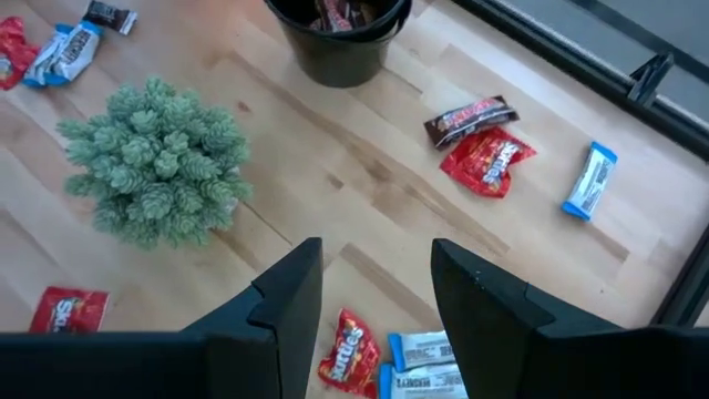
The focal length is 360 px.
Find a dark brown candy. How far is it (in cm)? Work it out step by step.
Location: (489, 112)
Edge pixels: (429, 135), (509, 106)
Span in pixels = √((509 - 429)² + (135 - 106)²) = 85 px
Physical span ≈ 9.1 cm
Depth = focal length · physical span / span in pixels = 360 · 9.1 / 85 = 38.5 cm
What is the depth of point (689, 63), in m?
1.359
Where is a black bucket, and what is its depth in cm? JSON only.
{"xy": [338, 55], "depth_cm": 34.5}
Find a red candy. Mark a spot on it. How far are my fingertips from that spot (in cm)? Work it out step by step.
Where the fingertips would meet: at (387, 258), depth ≈ 10.9 cm
Red candy: at (72, 308), depth ≈ 36.0 cm
Ahead = object depth - fingertip depth = 36.0 - 10.9 = 25.1 cm
Right of the fingertips ≈ -29.3 cm
Down from the fingertips ≈ 9.4 cm
Total distance = √(ahead² + right² + down²) = √(25.1² + (-29.3)² + 9.4²) = 39.7 cm
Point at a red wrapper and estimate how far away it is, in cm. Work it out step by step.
Location: (491, 150)
Edge pixels: (462, 141), (510, 176)
Span in pixels = √((510 - 462)² + (176 - 141)²) = 59 px
Physical span ≈ 6.2 cm
Depth = focal length · physical span / span in pixels = 360 · 6.2 / 59 = 37.8 cm
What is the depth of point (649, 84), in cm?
38.5
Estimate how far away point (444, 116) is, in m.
0.396
